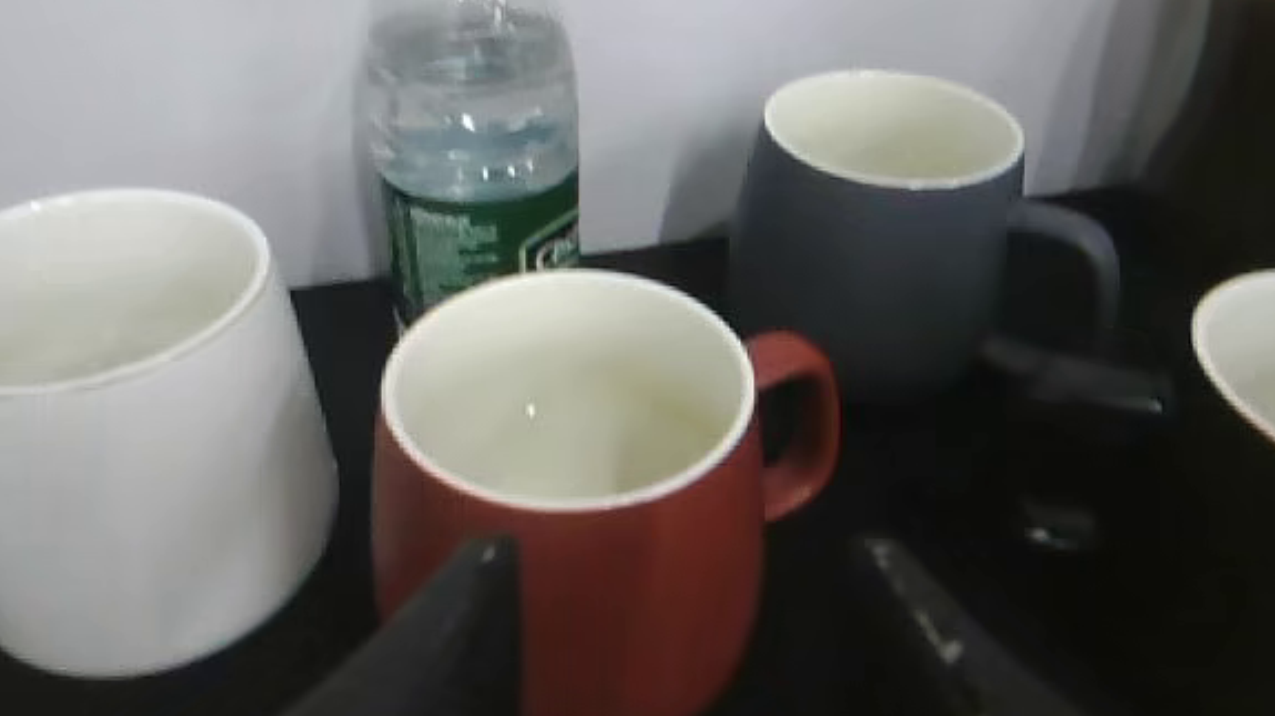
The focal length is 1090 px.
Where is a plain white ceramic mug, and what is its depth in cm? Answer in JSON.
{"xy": [120, 422], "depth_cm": 22.1}
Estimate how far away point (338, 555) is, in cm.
27.8
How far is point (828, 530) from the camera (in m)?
0.288
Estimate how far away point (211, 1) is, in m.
0.328
